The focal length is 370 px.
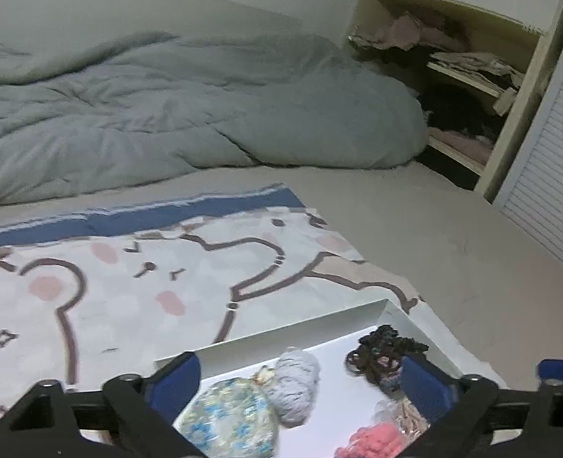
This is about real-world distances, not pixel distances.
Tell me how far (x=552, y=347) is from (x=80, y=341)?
2.602 ft

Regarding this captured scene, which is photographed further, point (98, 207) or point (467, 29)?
point (467, 29)

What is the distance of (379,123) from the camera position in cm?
109.7

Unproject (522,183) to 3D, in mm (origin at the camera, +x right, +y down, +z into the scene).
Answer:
(759, -167, 1001)

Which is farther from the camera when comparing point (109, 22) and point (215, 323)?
point (109, 22)

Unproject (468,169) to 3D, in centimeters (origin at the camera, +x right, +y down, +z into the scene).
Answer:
(63.8, -22.1, 115.8)

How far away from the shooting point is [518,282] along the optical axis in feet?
2.411

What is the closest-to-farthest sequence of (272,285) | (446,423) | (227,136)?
(446,423), (272,285), (227,136)

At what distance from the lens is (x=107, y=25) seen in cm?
91.4

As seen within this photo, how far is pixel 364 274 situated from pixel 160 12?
1017 millimetres

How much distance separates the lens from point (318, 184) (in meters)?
0.883

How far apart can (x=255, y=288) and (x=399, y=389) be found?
235 millimetres

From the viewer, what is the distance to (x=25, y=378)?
0.293m

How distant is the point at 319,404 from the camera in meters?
0.364

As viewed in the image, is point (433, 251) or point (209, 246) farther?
point (433, 251)

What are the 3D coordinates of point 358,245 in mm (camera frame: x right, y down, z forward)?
(146, 30, 698)

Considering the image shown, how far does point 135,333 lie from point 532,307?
2.526 feet

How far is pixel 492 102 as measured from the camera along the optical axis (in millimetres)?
1064

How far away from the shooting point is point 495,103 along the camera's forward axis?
978mm

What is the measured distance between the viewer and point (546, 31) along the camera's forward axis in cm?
78.7

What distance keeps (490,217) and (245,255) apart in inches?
31.78

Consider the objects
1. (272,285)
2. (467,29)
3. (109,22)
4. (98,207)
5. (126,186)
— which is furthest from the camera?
(467,29)

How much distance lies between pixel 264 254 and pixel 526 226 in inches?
35.77
